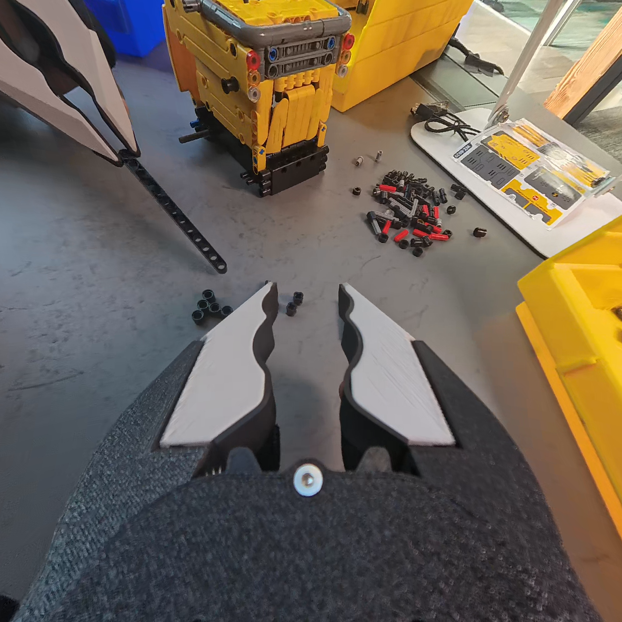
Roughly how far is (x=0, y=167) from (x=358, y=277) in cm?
29.3

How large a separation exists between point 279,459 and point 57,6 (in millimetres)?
281

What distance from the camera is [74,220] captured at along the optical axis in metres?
0.192

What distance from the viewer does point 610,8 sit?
10.598 ft

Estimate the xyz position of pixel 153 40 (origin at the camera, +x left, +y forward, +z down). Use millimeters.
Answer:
(184, 305, -316)

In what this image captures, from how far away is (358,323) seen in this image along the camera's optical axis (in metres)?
0.103

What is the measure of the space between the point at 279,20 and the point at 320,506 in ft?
0.753

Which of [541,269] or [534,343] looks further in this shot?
[534,343]

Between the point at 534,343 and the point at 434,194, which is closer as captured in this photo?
the point at 534,343

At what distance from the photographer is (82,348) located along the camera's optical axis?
6.07 inches

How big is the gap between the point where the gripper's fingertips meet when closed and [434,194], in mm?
190

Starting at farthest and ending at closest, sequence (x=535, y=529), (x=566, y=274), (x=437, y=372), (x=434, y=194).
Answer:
(x=434, y=194) → (x=566, y=274) → (x=437, y=372) → (x=535, y=529)

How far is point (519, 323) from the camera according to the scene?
0.673 feet

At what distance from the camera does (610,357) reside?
13.8 cm

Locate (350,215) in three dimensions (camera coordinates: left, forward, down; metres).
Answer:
(-0.035, 0.234, -0.085)

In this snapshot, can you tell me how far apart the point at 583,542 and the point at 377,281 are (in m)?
0.190

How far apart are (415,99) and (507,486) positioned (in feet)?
1.449

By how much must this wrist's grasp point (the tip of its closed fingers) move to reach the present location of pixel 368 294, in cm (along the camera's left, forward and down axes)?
(-4.4, 4.7, 0.2)

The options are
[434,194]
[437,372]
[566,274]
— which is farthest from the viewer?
[434,194]

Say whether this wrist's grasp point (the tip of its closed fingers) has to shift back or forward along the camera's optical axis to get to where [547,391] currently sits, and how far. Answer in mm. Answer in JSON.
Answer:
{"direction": "forward", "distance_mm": 29}

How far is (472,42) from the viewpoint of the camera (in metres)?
2.392

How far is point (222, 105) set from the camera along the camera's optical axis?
199 mm

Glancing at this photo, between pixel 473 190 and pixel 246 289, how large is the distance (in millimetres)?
253

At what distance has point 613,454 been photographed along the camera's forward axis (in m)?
0.134

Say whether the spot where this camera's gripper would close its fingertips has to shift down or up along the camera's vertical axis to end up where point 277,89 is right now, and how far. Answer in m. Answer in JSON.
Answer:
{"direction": "up", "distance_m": 0.132}

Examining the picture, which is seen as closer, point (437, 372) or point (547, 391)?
point (437, 372)

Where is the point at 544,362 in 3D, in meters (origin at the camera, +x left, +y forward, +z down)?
(-0.165, 0.184, 0.036)
